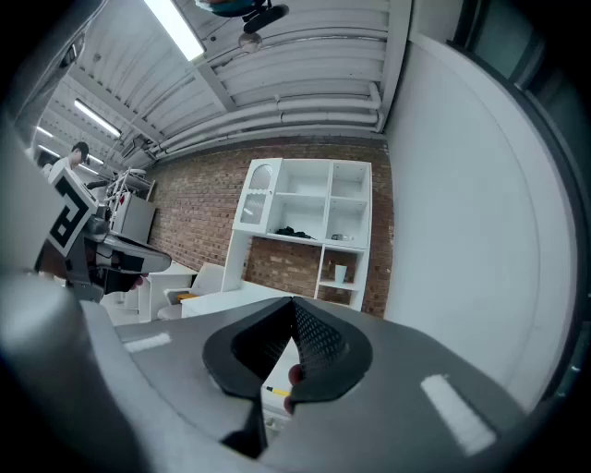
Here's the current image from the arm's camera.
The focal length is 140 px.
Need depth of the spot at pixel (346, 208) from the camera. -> roughly 1044 millimeters
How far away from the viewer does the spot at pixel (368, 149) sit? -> roughly 1291 millimeters
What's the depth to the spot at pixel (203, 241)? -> roughly 1463 millimeters
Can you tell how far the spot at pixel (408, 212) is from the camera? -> roughly 875 millimeters
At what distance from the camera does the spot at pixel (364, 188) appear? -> roughly 1010 millimeters
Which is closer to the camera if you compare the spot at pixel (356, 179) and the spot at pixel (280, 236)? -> the spot at pixel (280, 236)
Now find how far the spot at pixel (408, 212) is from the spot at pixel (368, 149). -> roughly 864 millimeters
